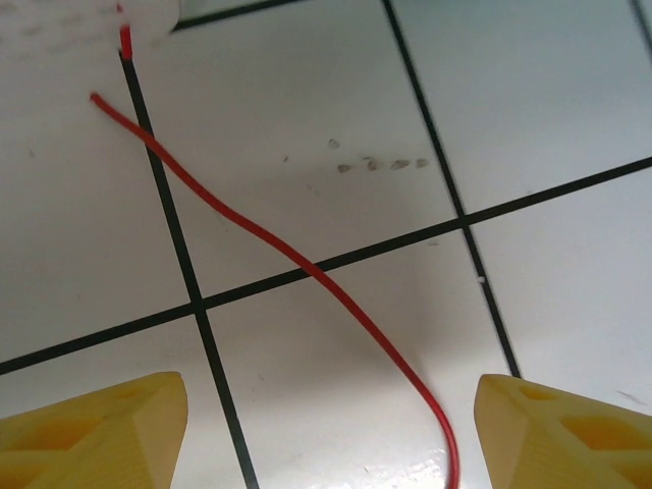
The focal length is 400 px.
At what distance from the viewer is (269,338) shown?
5.47 inches

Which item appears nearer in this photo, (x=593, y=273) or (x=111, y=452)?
(x=111, y=452)

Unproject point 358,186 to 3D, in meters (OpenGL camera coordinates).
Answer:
(0.012, 0.022, -0.146)

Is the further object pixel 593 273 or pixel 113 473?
pixel 593 273

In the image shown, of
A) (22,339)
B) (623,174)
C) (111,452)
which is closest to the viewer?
(111,452)

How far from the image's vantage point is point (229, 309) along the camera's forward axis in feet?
0.455

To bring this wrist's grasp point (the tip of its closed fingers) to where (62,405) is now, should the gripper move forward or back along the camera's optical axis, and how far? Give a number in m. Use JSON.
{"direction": "back", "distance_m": 0.021}

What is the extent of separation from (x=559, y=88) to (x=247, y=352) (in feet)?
0.510

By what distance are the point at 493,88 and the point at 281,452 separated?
0.154m

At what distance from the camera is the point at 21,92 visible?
13.9 cm

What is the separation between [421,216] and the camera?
0.147 meters

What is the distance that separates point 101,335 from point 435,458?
122mm

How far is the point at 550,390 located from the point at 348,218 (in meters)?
0.084

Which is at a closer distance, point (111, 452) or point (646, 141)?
point (111, 452)

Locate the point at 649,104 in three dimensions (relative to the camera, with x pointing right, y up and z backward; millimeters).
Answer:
(129, 57, -159)

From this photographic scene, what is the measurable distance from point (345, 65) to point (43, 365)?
14.8 centimetres

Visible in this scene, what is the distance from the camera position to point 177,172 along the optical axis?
142 millimetres

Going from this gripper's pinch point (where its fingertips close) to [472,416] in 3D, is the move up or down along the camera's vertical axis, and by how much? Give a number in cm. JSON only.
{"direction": "down", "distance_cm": 2.6}

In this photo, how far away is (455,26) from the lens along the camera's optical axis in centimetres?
15.5

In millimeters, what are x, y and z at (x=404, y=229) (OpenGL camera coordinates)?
(29, 6, -146)

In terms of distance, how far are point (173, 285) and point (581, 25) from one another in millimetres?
186

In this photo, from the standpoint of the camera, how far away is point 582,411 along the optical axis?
7.2 cm

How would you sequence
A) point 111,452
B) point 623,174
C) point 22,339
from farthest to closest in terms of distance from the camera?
1. point 623,174
2. point 22,339
3. point 111,452

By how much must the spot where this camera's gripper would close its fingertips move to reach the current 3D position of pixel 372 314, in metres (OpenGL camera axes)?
(0.016, 0.010, -0.049)

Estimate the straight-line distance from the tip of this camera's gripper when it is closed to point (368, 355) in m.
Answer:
0.050

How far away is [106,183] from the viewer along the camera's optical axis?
0.139 m

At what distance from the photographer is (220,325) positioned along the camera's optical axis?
0.138m
